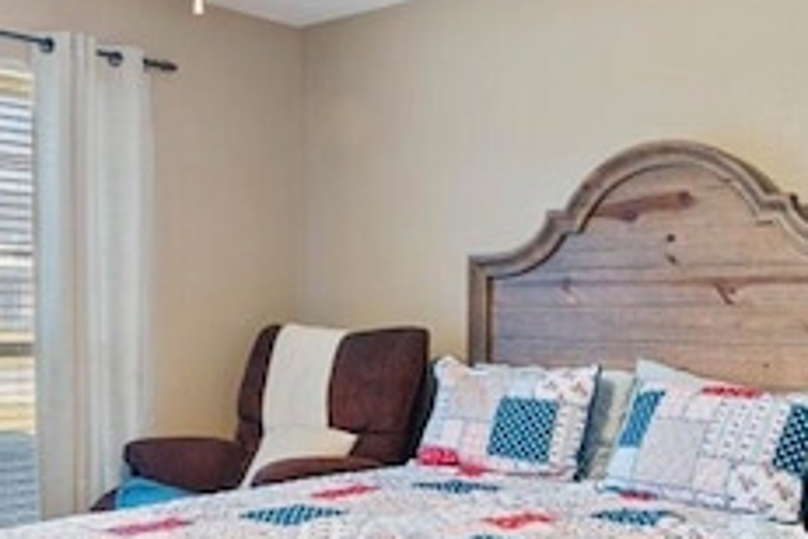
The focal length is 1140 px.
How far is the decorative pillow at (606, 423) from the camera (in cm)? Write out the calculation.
Edges: (618, 369), (592, 479)
Physical size ≈ 35.8 cm
Apparent size = √((618 − 592)² + (479 − 369)²) = 113 px
Distance from the camera = focal length × physical size ÷ apparent size = 1140 × 35.8 ÷ 113 = 361.2 cm
